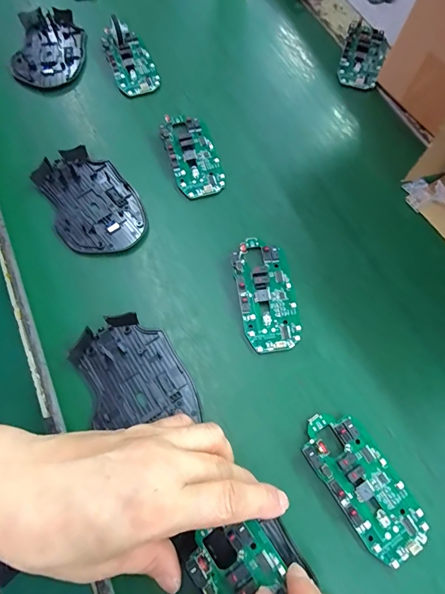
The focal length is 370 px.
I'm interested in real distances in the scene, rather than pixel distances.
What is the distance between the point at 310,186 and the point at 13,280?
0.279m

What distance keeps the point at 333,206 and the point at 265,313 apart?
128mm

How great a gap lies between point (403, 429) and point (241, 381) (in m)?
0.122

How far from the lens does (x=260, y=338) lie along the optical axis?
0.949 ft

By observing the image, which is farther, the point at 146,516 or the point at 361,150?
the point at 361,150

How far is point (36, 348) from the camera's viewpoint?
289 mm

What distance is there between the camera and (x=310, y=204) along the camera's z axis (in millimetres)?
345

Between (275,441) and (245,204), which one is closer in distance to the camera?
(275,441)

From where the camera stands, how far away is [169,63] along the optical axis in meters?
0.398

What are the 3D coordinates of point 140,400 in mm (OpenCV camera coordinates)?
(-61, 76, 273)

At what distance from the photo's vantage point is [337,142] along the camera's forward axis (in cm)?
37.3

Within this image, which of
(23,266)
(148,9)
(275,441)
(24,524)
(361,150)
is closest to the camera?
(24,524)

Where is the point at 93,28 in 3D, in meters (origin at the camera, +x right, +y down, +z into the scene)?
(-0.141, -0.292, 0.402)

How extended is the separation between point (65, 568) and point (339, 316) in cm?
23.9

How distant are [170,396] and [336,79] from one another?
364 millimetres

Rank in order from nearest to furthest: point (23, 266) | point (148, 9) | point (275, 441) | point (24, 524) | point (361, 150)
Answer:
point (24, 524), point (275, 441), point (23, 266), point (361, 150), point (148, 9)

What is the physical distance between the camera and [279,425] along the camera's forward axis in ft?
0.876

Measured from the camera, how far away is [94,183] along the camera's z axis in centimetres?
34.1

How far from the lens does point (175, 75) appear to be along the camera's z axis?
1.297ft

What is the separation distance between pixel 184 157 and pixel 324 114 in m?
0.158

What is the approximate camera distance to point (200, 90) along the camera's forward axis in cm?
39.5

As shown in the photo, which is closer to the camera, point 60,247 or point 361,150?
point 60,247

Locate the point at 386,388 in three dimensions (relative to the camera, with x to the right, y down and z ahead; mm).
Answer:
(125, 69, 281)
